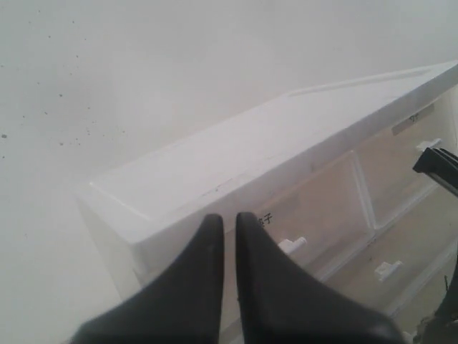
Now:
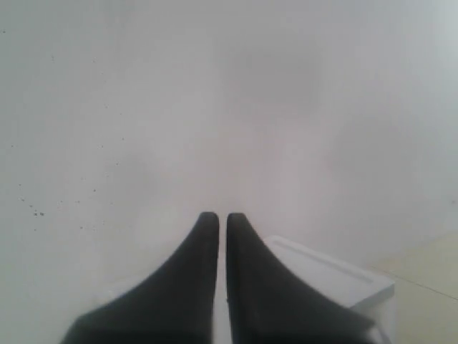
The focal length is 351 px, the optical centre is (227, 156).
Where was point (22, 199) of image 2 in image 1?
out of view
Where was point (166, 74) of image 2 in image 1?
out of view
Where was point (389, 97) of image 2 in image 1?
out of view
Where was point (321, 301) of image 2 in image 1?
on the gripper
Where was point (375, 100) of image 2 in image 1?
out of view
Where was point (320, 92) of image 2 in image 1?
out of view
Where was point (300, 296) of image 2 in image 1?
on the gripper
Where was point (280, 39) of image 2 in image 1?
out of view
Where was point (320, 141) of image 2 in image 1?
out of view
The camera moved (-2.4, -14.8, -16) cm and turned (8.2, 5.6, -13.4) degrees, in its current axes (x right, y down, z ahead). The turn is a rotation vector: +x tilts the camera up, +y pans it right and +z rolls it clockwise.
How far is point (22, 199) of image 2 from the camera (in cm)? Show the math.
Same point in image 1: out of view, so can't triangulate
Depth by eye: about 57.3 cm
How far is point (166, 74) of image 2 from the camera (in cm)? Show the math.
Same point in image 1: out of view, so can't triangulate
Depth by eye: about 64.5 cm
